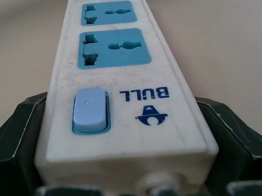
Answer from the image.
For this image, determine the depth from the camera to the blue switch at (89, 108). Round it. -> Roughly 3 inches.
